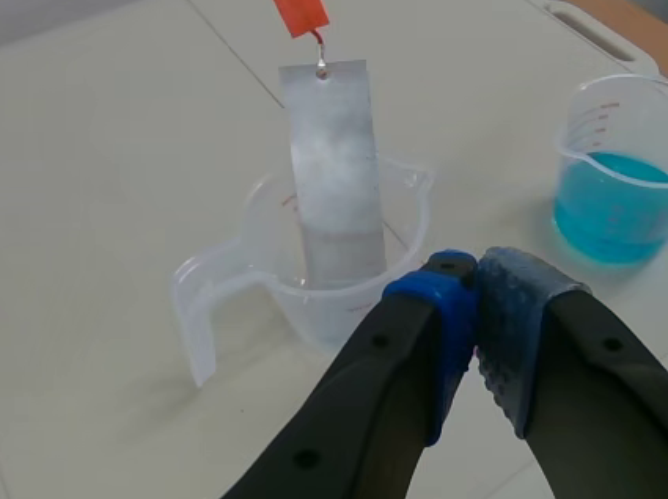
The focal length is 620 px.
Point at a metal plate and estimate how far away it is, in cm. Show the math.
Pixel: (335, 189)
Opposite edges: (293, 170), (377, 160)
Apparent span = sqrt((377 - 293)**2 + (170 - 160)**2) = 85 px
True span ~ 4.4 cm
Distance = focal length * true span / apparent span = 620 * 4.4 / 85 = 32.1 cm
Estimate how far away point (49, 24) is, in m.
0.655
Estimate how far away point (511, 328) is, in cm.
11.2
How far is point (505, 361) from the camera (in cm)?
11.5
